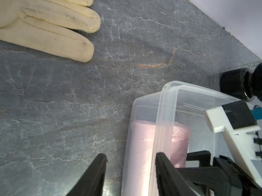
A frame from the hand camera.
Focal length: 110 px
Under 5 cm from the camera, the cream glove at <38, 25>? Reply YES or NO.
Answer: NO
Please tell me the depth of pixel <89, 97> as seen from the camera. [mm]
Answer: 158 mm
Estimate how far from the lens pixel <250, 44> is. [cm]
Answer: 45.4 cm
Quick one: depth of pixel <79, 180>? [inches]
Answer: 2.6 in
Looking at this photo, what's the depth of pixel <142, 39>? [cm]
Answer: 20.4 cm
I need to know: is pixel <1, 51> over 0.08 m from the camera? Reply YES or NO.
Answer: YES
